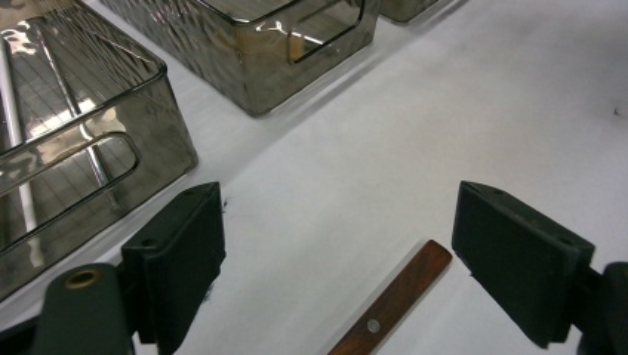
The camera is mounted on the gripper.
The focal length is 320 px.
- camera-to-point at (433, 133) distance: 241mm.
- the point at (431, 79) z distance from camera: 276mm.
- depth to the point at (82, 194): 198mm.
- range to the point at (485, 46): 305mm.
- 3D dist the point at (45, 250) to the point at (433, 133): 251mm.
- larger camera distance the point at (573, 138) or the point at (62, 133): The point at (573, 138).
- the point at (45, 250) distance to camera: 166mm.
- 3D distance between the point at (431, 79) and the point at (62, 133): 260mm.
